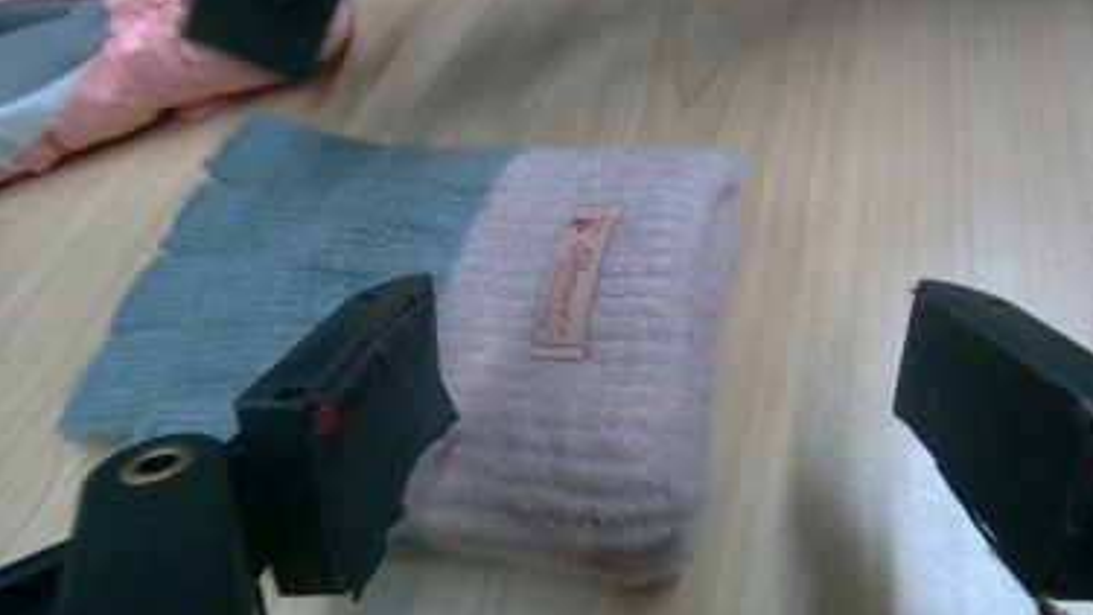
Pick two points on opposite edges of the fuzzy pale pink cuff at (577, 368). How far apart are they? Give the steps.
Actual span ≈ 9.9 cm
Opposite edges: (546, 566), (612, 152)
Span in pixels = √((612 − 546)² + (566 − 152)²) = 419 px
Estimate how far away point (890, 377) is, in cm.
13.3
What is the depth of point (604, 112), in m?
0.193
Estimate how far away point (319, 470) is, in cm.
6.6
